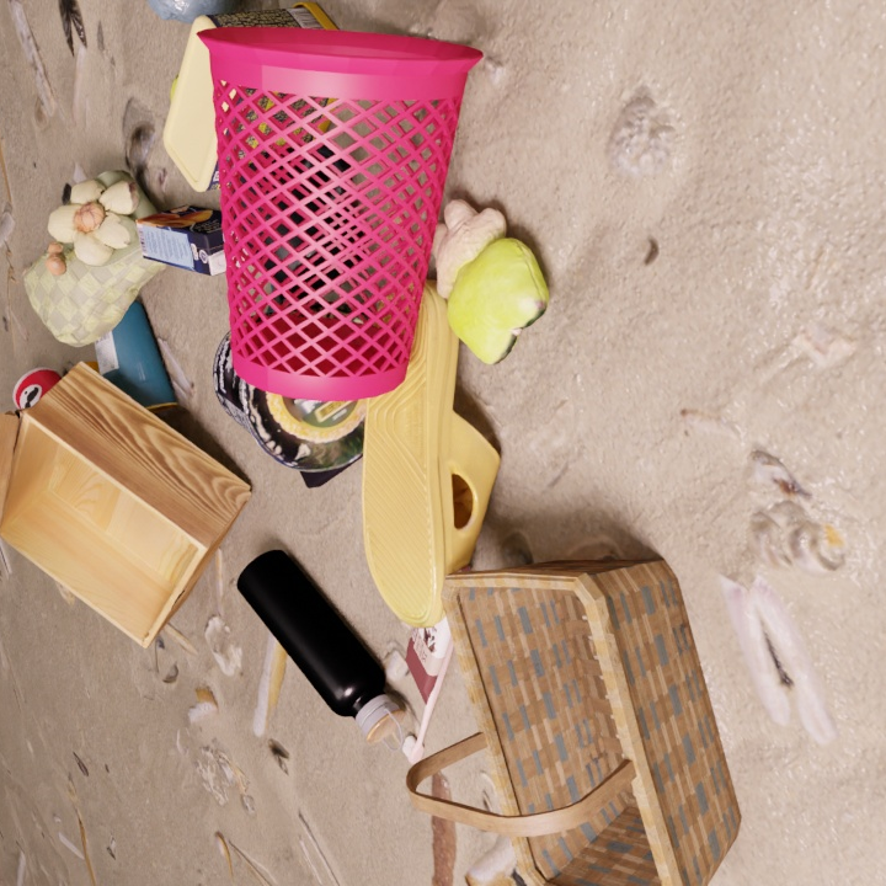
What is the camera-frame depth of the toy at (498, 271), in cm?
78.7
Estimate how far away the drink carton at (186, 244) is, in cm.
105.0
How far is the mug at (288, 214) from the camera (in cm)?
89.4
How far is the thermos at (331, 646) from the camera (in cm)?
108.7
